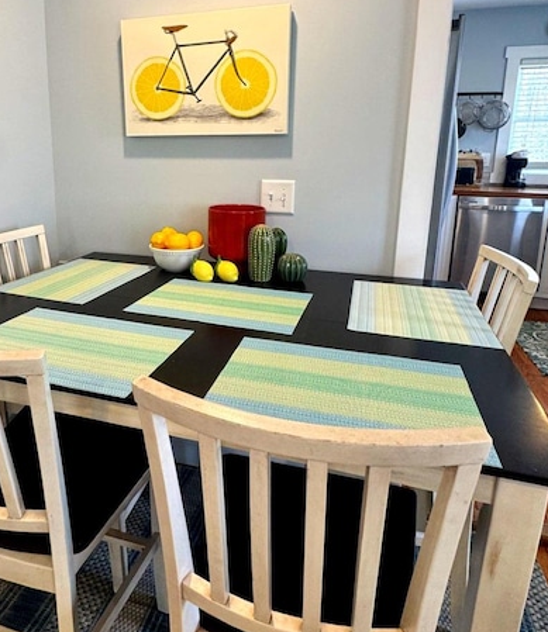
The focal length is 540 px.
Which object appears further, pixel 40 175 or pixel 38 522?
pixel 40 175

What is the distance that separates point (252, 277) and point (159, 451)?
1.04m

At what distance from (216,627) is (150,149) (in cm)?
160

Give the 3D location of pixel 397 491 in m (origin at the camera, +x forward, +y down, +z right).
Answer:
(1.21, 0.39, 0.26)

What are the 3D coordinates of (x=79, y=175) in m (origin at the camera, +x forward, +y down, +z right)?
(2.04, -0.55, -0.76)

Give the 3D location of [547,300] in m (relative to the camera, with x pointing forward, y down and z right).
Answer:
(4.71, -0.12, 2.19)

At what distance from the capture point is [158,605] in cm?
149

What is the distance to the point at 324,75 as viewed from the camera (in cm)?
178

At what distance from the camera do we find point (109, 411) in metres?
0.97

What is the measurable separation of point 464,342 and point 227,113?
1.10m

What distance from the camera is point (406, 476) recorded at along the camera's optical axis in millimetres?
848

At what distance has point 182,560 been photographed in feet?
2.71

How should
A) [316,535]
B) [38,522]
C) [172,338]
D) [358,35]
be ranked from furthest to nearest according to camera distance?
[358,35], [172,338], [38,522], [316,535]

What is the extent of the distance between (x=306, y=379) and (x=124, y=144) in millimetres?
1354

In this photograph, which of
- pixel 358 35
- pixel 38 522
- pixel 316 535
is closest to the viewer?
pixel 316 535

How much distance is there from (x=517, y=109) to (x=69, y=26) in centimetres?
455

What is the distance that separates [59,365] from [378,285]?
102 centimetres

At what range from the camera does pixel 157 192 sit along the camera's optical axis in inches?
78.2

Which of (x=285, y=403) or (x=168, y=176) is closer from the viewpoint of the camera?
(x=285, y=403)

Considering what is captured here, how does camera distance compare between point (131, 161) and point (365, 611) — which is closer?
point (365, 611)

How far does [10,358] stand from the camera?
0.74m

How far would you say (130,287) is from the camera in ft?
5.23

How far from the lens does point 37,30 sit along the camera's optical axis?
1.90 meters
